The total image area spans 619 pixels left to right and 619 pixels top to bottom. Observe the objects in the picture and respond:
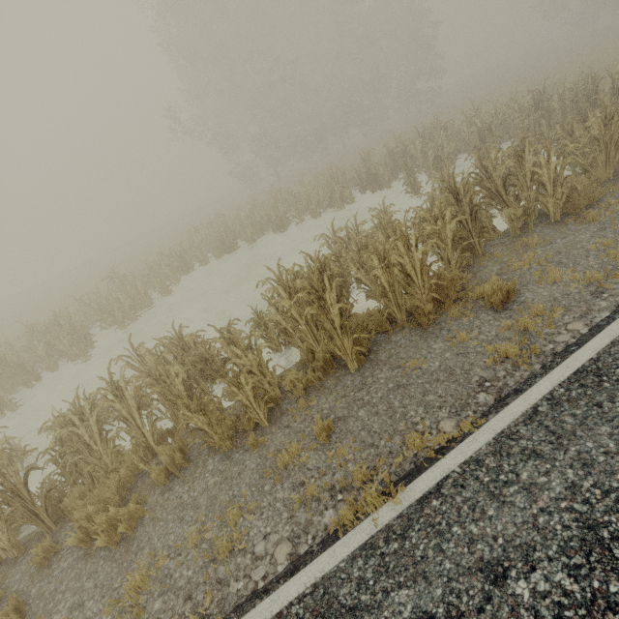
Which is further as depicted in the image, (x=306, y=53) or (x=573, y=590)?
(x=306, y=53)

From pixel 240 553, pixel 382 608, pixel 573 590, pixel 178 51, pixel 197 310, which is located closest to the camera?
pixel 573 590

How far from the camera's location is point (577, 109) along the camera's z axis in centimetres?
1152

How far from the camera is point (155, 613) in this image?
334cm

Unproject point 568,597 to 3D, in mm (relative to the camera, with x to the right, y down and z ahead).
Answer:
(1812, 2016, 2168)

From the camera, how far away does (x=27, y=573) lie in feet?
14.6

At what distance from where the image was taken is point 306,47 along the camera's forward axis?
31.7 m

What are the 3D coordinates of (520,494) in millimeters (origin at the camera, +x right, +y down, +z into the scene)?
(1899, 1664, 2781)

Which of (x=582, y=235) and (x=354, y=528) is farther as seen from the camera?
(x=582, y=235)

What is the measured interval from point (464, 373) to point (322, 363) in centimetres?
225

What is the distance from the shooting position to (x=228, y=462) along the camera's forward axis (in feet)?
15.3

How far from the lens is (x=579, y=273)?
200 inches

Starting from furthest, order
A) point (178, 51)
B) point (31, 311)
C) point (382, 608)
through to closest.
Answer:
point (31, 311)
point (178, 51)
point (382, 608)

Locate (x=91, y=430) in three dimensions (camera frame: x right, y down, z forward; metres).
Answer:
(-3.90, 2.17, 5.54)

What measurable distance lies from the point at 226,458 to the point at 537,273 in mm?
6079

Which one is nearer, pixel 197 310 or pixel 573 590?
pixel 573 590

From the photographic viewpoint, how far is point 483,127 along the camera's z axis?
40.0 feet

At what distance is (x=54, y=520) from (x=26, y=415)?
24.9 feet

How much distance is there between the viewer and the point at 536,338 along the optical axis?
435cm

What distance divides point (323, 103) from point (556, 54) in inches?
1042

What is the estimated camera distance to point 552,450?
2.98 meters

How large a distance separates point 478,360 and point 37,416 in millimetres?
13163
